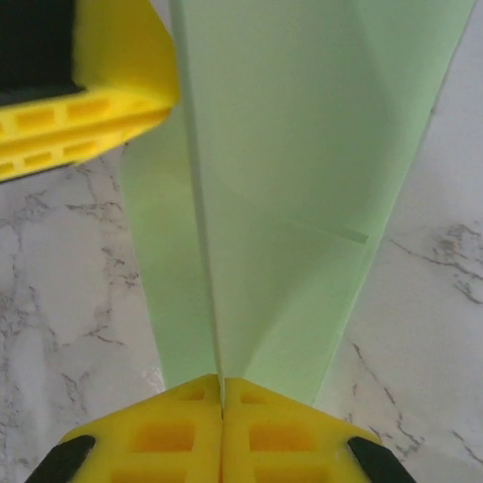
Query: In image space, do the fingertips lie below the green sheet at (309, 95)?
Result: Yes.
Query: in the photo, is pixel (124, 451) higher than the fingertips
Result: No.
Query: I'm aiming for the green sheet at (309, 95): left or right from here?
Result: The answer is right.
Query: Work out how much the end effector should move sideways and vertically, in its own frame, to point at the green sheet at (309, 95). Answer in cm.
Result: Go 2.5 centimeters right and 6.3 centimeters up.
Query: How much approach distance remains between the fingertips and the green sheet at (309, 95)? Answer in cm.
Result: 5.5 centimeters more.
